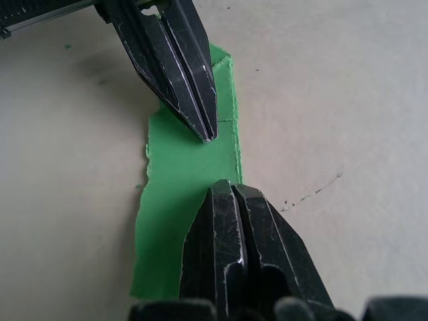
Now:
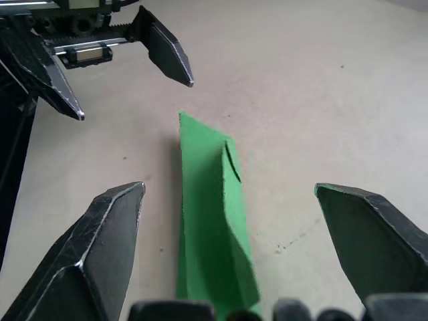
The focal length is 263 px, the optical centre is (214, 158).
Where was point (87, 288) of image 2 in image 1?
on the gripper
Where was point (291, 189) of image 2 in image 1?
[308, 127]
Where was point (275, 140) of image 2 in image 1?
[291, 56]
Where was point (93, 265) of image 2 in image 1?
on the gripper
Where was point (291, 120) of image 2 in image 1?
[314, 29]
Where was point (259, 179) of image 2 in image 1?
[265, 107]
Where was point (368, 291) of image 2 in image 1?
on the gripper
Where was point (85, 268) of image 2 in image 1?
on the gripper
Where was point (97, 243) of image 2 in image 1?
on the gripper
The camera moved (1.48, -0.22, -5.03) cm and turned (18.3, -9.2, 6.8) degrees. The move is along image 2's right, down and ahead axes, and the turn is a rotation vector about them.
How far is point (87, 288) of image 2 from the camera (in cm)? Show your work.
In image 1: it moves with the camera, so can't triangulate
Estimated depth: about 6.0 cm
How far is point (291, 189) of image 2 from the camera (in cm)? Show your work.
In image 1: (308, 127)
Lens distortion: small
Without the rotation = (308, 127) rotated by (-18.3, 9.2, -6.8) degrees = (360, 198)
Shift in x = 360 - 291 = 69 px
Pixels from centre = 360 - 214 = 146 px
Depth = (focal length * move right - pixels from centre * move ahead) / shift = (263 * 1.48 - 146 * (-5.03)) / 69 = (389.24 - (-734.38)) / 69 = 1123.62 / 69 = 16.3 cm
